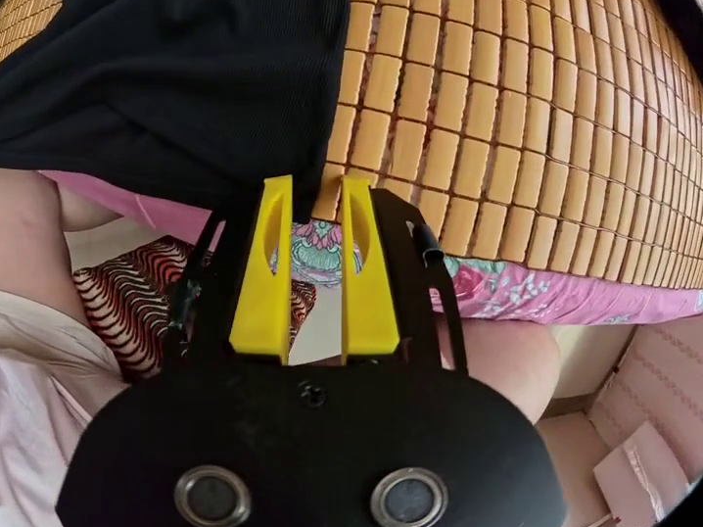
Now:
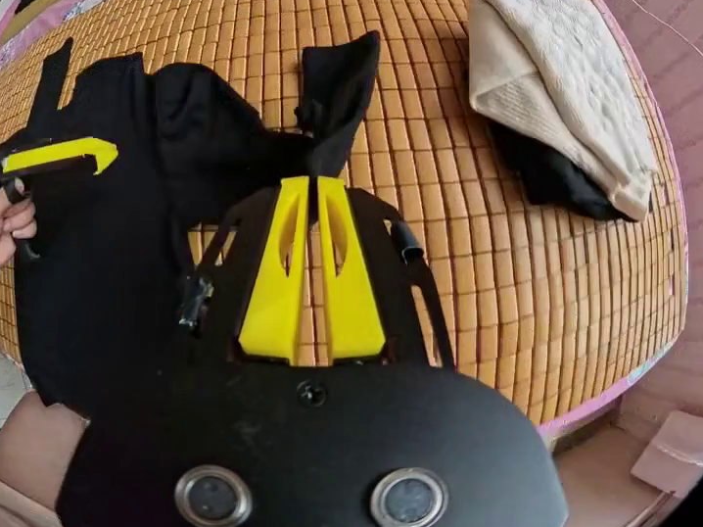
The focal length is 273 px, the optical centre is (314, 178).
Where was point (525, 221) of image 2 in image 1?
[665, 39]
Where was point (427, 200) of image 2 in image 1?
out of view
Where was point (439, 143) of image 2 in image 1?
out of view
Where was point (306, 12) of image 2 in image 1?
out of view
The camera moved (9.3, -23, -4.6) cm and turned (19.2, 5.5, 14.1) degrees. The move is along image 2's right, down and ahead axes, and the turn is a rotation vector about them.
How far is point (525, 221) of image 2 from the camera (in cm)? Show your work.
Same point in image 1: (665, 39)
Lens distortion: too large to triangulate
Estimated depth ≈ 24.0 cm
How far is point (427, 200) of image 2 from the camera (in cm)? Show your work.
Same point in image 1: out of view, so can't triangulate
Estimated depth ≈ 26.1 cm
